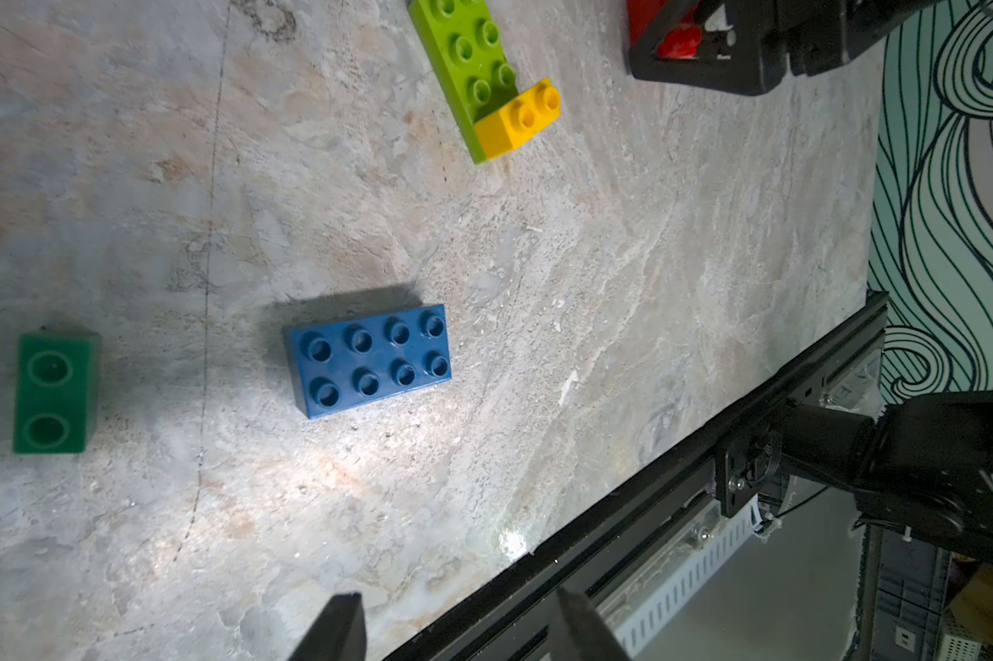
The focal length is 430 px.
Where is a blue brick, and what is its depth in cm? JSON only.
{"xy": [358, 361], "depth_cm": 16.4}
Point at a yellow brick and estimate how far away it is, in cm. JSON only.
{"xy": [511, 126], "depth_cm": 17.9}
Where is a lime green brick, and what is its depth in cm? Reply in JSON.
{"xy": [460, 36], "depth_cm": 17.8}
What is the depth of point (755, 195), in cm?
33.8
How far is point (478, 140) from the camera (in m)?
0.191
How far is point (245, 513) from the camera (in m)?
0.168
